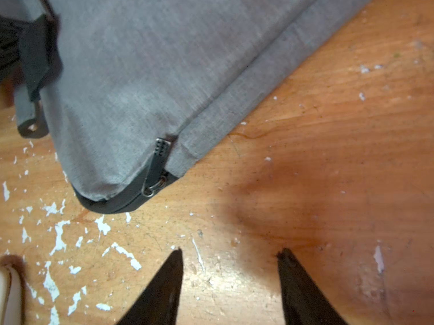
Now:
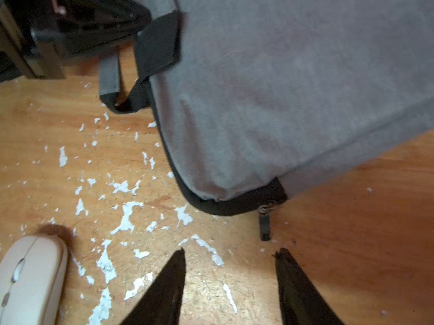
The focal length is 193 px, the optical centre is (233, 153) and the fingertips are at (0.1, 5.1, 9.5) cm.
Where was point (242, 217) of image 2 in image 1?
[151, 217]
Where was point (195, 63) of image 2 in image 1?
[67, 63]
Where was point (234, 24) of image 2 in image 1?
[89, 6]
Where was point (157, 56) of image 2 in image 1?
[36, 67]
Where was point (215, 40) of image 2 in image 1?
[77, 31]
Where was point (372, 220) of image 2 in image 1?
[274, 193]
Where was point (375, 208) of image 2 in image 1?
[276, 179]
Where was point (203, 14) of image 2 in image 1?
[69, 9]
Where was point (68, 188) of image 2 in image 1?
[14, 220]
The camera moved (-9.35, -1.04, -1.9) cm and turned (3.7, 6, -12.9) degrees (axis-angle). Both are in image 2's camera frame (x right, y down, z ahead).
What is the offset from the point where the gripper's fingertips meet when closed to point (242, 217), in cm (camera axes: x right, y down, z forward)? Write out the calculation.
Match in image 1: (151, 217)
Lens distortion: small
Corrected for the turn = (151, 217) rotated by (-3.7, -6, 12.9) degrees = (109, 211)
Parallax in x = 109 − 242 = -133 px
Pixels from centre = 109 − 233 = -124 px
Depth = (focal length × move right − pixels from centre × move ahead) / parallax = (193 × (-9.35) − (-124) × (-1.9)) / (-133) = (-1804.55 − 235.6) / (-133) = -2040.15 / (-133) = 15.3 cm
Right of the camera ≈ 0.7 cm
Down from the camera ≈ 4.8 cm
From the fingertips = (right, down, depth) − fingertips = (0.7, 4.8, 15.3) − (0.1, 5.1, 9.5) = (0.6, -0.3, 5.8) cm
If I closed now, would that point be between the fingertips? no
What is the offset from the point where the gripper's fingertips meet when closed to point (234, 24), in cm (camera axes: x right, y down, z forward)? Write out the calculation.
Match in image 1: (89, 6)
Lens distortion: small
Corrected for the turn = (89, 6) rotated by (-3.7, -6, 12.9) degrees = (101, -16)
Parallax in x = 101 − 234 = -133 px
Pixels from centre = 101 − 233 = -132 px
Depth = (focal length × move right − pixels from centre × move ahead) / parallax = (193 × (-9.35) − (-132) × (-1.9)) / (-133) = (-1804.55 − 250.8) / (-133) = -2055.35 / (-133) = 15.5 cm
Right of the camera ≈ 0.1 cm
Down from the camera ≈ -9.7 cm
From the fingertips = (right, down, depth) − fingertips = (0.1, -9.7, 15.5) − (0.1, 5.1, 9.5) = (0.0, -14.8, 6.0) cm
If I closed now, would that point be between the fingertips? no
